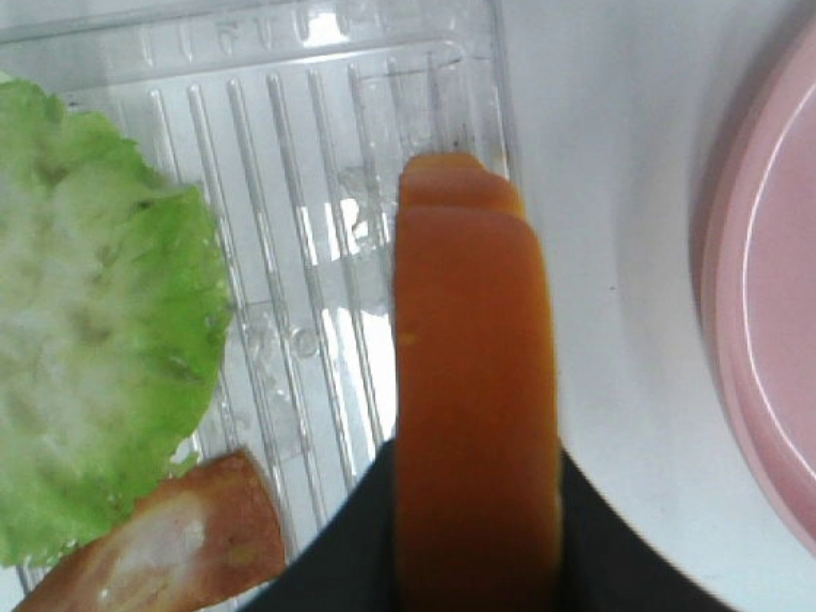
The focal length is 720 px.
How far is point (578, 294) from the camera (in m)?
0.21
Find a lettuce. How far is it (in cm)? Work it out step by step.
Pixel: (114, 301)
Opposite edges: (115, 127), (115, 523)
Apparent size = 523 - 127 = 396 px
Physical size ≈ 10.0 cm
Depth = focal length · physical size / apparent size = 720 · 10.0 / 396 = 18.2 cm
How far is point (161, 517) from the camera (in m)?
0.22
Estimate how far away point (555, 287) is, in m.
0.21
